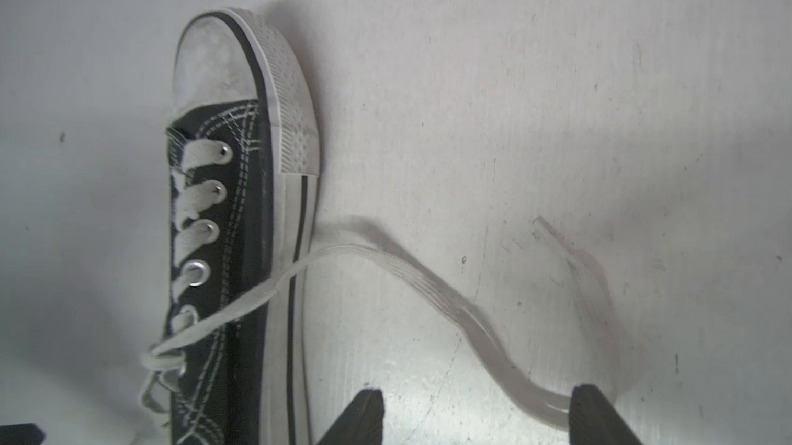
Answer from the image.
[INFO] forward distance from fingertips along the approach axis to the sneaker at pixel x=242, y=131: 9 cm
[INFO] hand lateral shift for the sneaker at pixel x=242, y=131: 10 cm left
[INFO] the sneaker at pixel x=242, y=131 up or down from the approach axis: up
